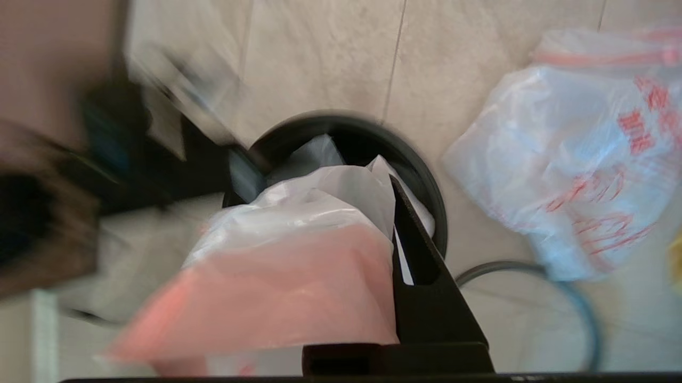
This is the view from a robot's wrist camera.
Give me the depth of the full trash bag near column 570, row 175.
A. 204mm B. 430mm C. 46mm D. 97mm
B. 430mm
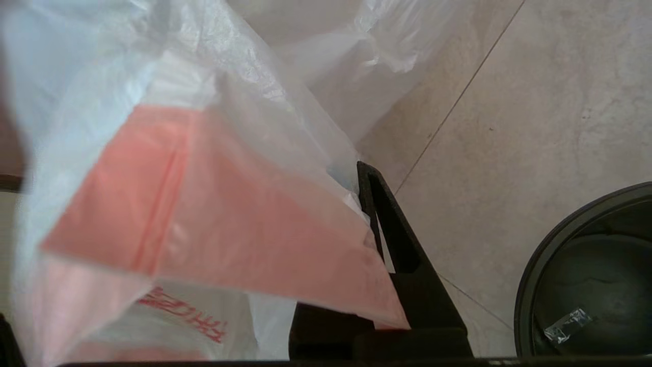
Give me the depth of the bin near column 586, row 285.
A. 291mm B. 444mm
B. 444mm
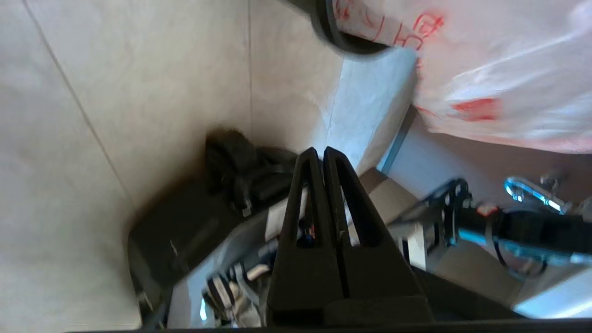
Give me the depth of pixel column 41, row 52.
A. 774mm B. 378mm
B. 378mm
